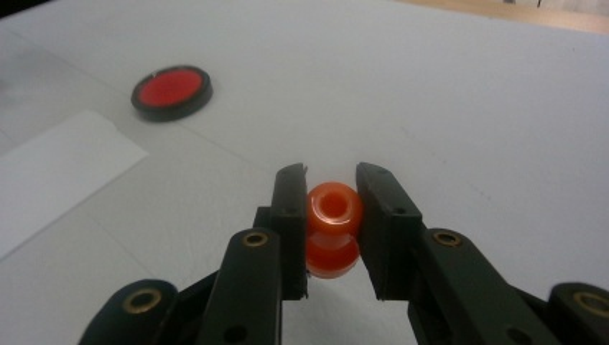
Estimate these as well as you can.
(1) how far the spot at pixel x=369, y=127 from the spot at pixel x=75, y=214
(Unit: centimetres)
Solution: around 21.1 centimetres
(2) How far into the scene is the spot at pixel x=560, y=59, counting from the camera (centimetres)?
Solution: around 27.2 centimetres
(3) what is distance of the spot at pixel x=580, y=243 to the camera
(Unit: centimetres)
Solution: around 16.2 centimetres
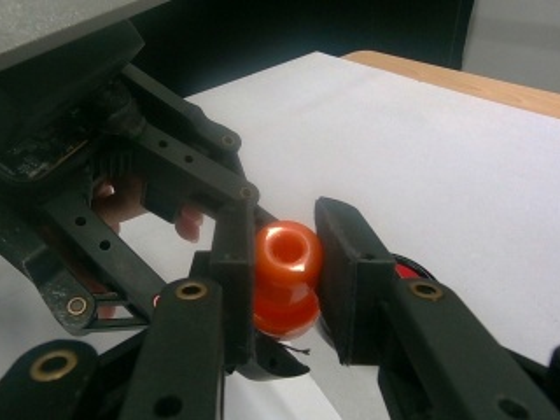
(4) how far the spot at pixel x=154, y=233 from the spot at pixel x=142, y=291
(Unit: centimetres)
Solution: around 20.2 centimetres
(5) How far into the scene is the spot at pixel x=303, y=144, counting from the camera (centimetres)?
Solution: around 38.1 centimetres
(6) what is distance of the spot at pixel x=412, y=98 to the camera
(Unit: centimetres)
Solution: around 43.4 centimetres
